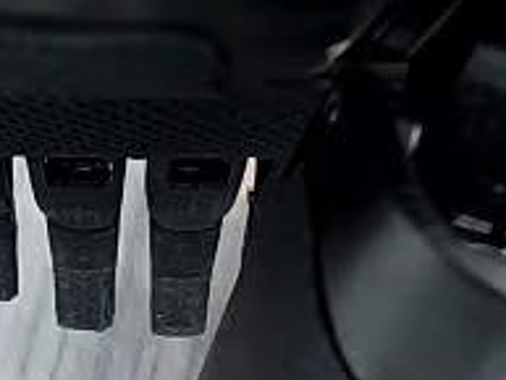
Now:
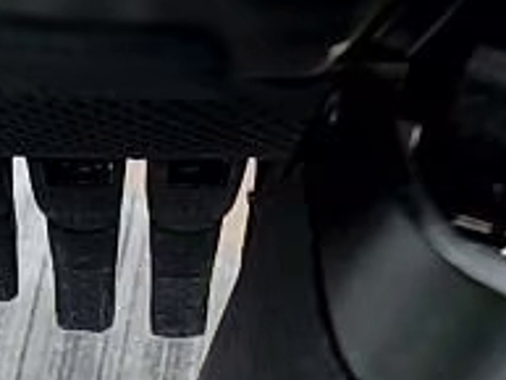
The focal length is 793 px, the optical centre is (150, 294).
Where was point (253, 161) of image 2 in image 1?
on the gripper
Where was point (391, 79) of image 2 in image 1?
on the gripper
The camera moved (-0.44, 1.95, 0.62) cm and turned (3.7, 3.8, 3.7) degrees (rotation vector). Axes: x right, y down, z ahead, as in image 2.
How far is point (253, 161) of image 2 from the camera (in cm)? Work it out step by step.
Match in image 1: it moves with the camera, so can't triangulate
Estimated depth ~ 8.0 cm
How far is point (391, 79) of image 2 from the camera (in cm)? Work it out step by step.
Match in image 1: it moves with the camera, so can't triangulate
Estimated depth ~ 6.3 cm
